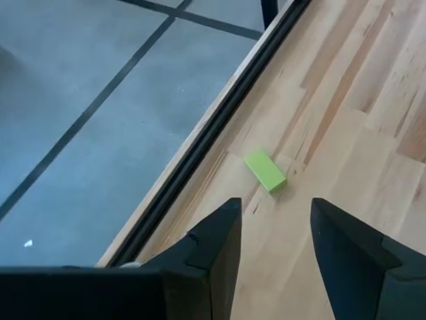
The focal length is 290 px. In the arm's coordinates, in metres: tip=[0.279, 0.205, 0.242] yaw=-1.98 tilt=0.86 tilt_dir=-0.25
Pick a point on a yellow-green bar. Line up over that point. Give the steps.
Yellow-green bar: pixel (264, 171)
Going straight down, the gripper lands at: (305, 282)
Offset right in the image ~ -0.042 m
Offset up in the image ~ 0.137 m
Image right, in the arm's axes = (cos(yaw), sin(yaw)) = (cos(-1.98), sin(-1.98)) = (-0.398, -0.917)
Image up, in the arm's axes = (-sin(yaw), cos(yaw)) = (0.917, -0.398)
Move = offset right * image right + offset up * image up = -0.042 * (-0.398, -0.917) + 0.137 * (0.917, -0.398) = (0.142, -0.016) m
Goal = tip + move = (0.279, 0.205) + (0.142, -0.016) = (0.421, 0.189) m
Length of the move = sqrt(0.142**2 + (-0.016)**2) = 0.143 m
Lined up before moving (within 0.02 m)? 0.143 >= 0.02, so no
